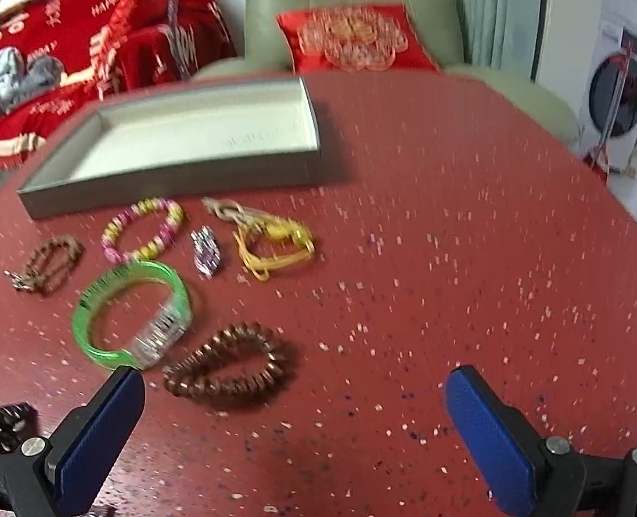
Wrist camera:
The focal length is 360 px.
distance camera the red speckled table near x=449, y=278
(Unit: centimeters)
21.6
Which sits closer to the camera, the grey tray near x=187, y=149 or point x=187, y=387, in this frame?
point x=187, y=387
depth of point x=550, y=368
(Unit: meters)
0.167
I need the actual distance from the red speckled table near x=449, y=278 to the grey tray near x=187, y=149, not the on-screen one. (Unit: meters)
0.276
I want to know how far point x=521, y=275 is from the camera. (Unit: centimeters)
21.8
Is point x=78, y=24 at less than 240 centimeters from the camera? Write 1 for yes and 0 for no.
1
